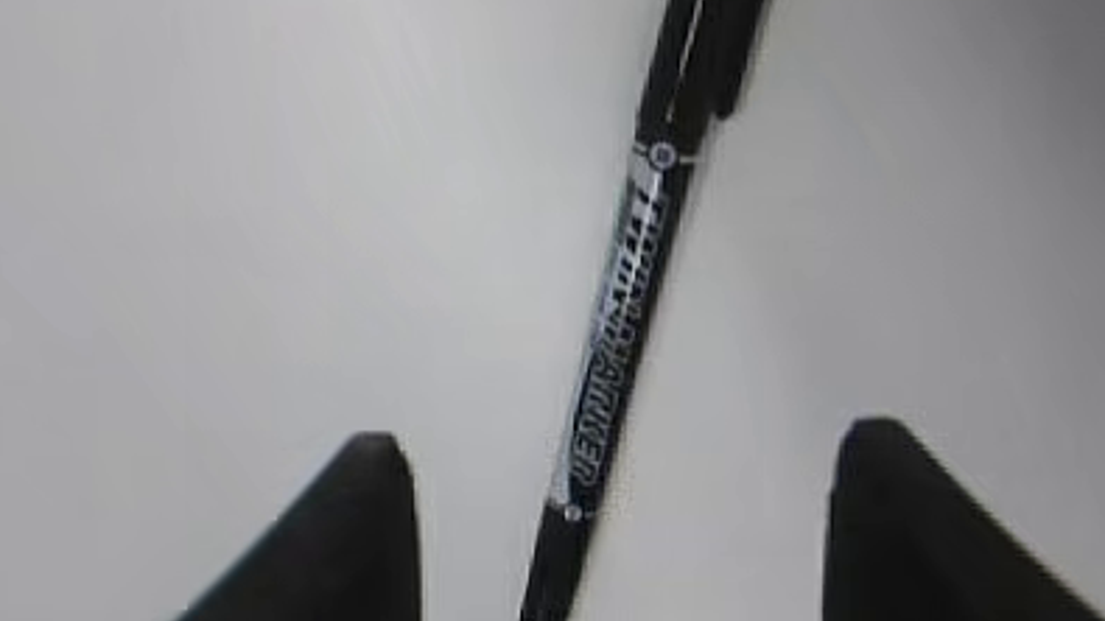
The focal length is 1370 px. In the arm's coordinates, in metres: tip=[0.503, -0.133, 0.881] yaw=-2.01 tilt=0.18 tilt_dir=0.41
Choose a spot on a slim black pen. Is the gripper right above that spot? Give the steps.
Slim black pen: at (642, 225)
Spot straight below the gripper: (700, 207)
Gap right in the picture ≈ -0.009 m
Gap up in the picture ≈ -0.001 m
Picture right, in the arm's axes = (cos(yaw), sin(yaw)) = (cos(-2.01), sin(-2.01)) = (-0.425, -0.905)
Picture up, in the arm's axes = (-sin(yaw), cos(yaw)) = (0.905, -0.425)
Move = gap right × picture right + gap up × picture up = -0.009 × (-0.425, -0.905) + (-0.001) × (0.905, -0.425) = (0.003, 0.009) m
New position = tip + move = (0.503, -0.133) + (0.003, 0.009) = (0.506, -0.124) m
Length of the move = √(0.003² + 0.009²) = 0.009 m
Lined up (within 0.02 m)? 0.009 < 0.02, so yes
